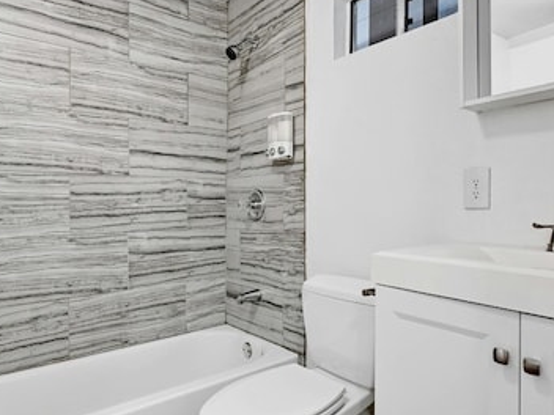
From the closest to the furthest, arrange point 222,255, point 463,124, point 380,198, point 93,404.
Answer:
1. point 463,124
2. point 380,198
3. point 93,404
4. point 222,255

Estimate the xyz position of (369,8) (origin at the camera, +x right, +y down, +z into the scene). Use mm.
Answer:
(417, -882, 1795)

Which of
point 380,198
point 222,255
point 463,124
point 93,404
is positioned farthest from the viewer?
point 222,255

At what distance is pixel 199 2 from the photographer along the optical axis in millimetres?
2436

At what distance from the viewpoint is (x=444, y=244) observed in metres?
1.31

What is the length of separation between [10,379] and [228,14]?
2.22 meters

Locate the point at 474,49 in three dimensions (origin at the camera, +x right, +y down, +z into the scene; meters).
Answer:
(0.62, -0.49, 1.23)

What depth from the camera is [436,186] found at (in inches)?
54.8

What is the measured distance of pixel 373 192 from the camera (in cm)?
163

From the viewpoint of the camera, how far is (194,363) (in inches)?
90.8

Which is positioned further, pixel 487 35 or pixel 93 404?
pixel 93 404

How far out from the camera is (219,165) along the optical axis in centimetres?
251

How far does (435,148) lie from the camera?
1396mm

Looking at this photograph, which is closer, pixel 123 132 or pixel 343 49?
pixel 343 49

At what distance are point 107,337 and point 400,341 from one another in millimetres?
1630

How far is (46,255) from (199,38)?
4.70 feet

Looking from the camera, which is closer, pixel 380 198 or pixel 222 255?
pixel 380 198

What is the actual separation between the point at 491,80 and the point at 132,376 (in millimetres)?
2077

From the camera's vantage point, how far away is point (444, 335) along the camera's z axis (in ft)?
3.08

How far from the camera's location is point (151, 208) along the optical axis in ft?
7.45

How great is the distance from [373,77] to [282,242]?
36.2 inches

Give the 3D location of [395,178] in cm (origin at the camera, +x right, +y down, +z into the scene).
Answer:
(46, -11, 154)

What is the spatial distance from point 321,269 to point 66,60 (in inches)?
61.9
